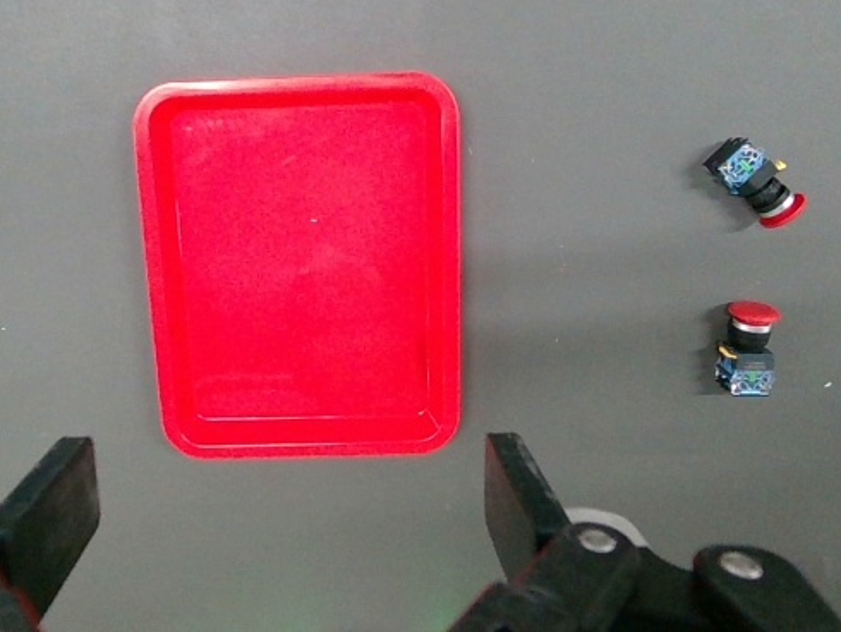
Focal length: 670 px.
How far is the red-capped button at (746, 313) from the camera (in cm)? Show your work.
Physical span ≈ 4.2 cm
Opposite edges: (728, 313), (780, 313)
Span in the image = 780 − 728 = 52 px
Depth = focal length × physical span ÷ span in the image = 670 × 4.2 ÷ 52 = 54.1 cm
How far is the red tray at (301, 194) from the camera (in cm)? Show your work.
Physical span ≈ 33.7 cm
Opposite edges: (294, 78), (311, 454)
Span in the image = √((311 − 294)² + (454 − 78)²) = 376 px
Depth = focal length × physical span ÷ span in the image = 670 × 33.7 ÷ 376 = 60.1 cm
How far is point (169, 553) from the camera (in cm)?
65.5
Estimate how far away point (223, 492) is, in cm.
64.0
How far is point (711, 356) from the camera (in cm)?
60.3
